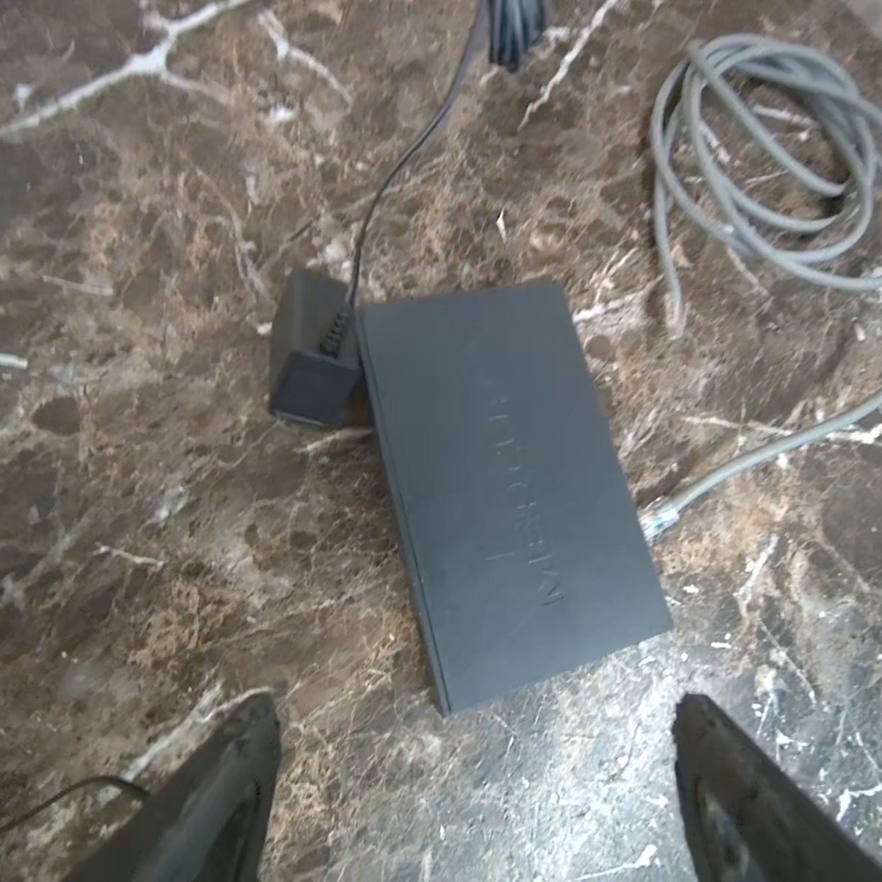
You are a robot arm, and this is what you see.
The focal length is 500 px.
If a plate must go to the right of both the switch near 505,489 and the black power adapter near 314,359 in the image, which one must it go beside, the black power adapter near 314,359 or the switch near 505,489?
the switch
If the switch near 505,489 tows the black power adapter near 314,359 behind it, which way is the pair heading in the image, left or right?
right
